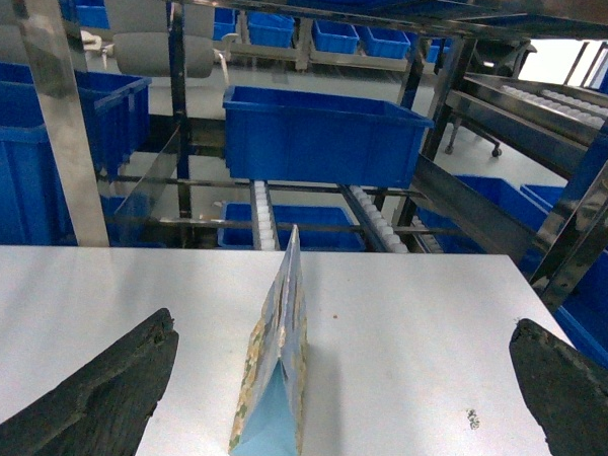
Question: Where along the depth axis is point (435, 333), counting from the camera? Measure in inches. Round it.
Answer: 18 in

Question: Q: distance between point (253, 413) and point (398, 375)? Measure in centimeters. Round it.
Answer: 18 cm

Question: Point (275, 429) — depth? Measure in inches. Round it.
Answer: 11 in

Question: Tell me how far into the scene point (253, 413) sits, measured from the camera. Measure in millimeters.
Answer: 273 mm

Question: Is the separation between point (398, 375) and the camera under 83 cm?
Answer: yes

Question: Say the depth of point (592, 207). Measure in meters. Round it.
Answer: 0.58 m

